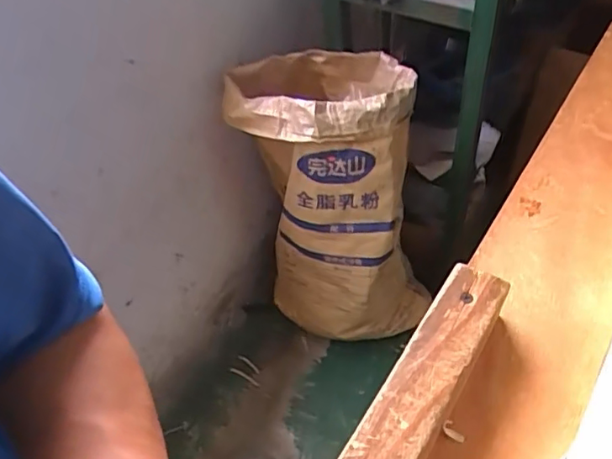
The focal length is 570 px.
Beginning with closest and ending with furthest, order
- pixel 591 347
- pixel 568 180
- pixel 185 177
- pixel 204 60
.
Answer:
pixel 591 347, pixel 568 180, pixel 204 60, pixel 185 177

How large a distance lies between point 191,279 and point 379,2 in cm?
73.4

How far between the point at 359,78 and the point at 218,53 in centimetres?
31.8

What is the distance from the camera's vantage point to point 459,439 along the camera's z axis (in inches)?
13.38

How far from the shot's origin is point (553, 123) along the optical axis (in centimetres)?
53.7

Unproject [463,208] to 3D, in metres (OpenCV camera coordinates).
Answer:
(0.433, -0.055, 1.540)

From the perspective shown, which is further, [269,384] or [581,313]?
[269,384]

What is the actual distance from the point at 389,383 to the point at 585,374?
141 millimetres

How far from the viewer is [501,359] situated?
37.6 centimetres

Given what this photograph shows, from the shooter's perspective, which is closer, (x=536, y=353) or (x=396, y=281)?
(x=536, y=353)

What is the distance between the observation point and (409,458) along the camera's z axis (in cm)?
29.7

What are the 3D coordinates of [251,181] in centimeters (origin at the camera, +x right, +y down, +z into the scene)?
(-12.7, -11.3, 136.9)

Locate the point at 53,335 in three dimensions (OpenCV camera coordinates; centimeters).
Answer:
(-12.7, 5.4, 28.9)

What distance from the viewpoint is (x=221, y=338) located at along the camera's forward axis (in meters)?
1.547

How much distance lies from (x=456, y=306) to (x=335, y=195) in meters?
0.781

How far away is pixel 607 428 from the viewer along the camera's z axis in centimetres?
29.6

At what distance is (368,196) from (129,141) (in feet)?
1.501

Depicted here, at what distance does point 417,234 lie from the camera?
1.559 m

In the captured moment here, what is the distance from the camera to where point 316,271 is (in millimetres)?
1290

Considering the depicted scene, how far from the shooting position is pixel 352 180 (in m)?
1.106

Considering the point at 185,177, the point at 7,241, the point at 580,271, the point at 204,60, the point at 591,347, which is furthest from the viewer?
the point at 185,177

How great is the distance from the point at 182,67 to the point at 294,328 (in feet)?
2.593
